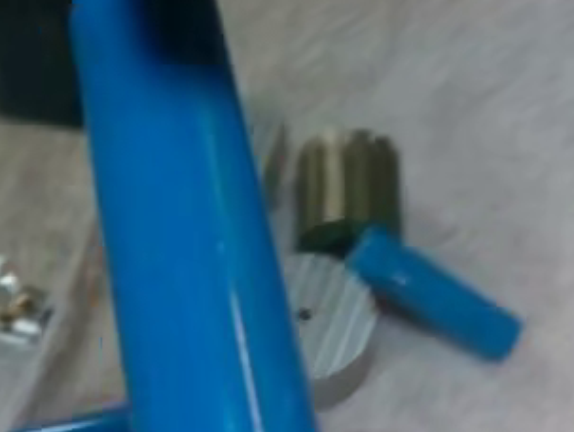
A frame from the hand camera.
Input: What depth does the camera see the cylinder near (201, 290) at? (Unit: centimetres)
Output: 10.5 cm.
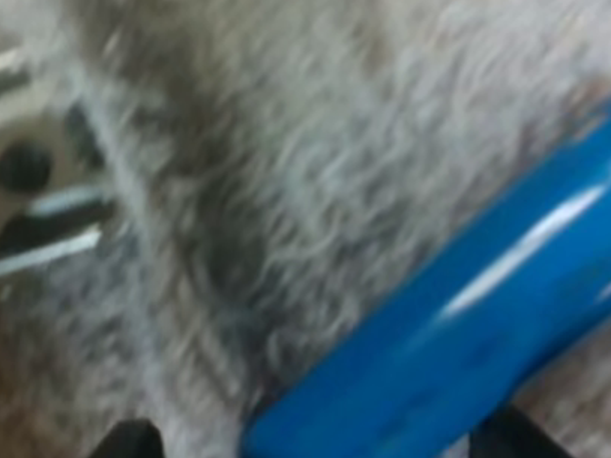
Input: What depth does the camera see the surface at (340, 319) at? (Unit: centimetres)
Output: 11.4 cm.
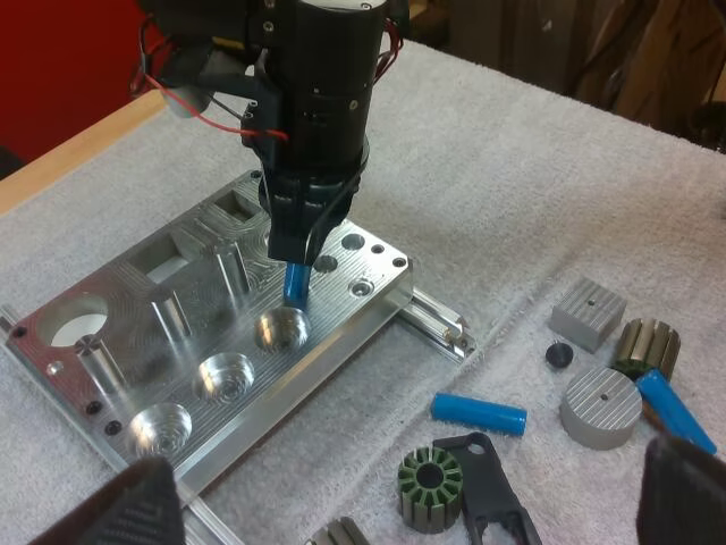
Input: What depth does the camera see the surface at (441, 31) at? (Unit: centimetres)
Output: 190.6 cm.
